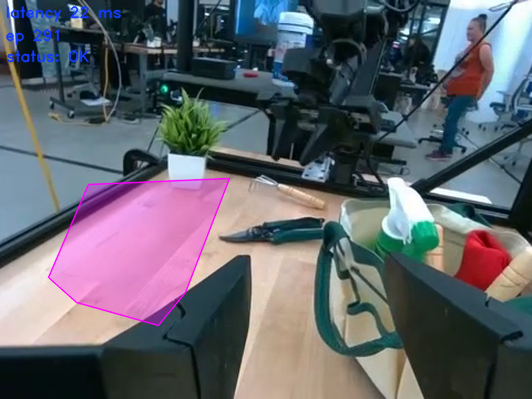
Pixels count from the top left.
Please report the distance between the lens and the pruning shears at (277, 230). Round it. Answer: 0.55 m.
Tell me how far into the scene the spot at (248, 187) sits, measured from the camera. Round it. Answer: 0.72 m.
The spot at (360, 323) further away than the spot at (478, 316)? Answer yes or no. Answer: Yes.
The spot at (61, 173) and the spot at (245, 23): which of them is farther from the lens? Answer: The spot at (61, 173).
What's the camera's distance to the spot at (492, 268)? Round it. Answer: 0.28 m.
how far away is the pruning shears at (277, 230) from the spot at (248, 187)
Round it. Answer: 0.19 m.
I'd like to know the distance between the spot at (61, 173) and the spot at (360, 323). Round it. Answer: 3.09 m.
